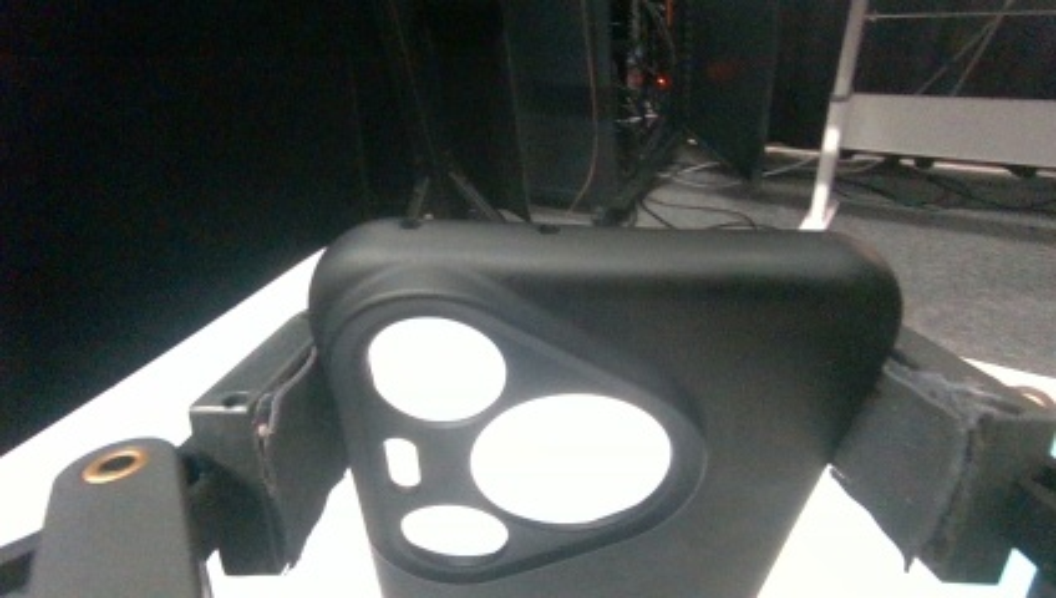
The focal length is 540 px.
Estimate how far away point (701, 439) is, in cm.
7.7
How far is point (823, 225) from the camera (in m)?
1.579
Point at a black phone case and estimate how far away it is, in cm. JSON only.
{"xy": [598, 412], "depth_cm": 7.7}
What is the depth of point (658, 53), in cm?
179.3
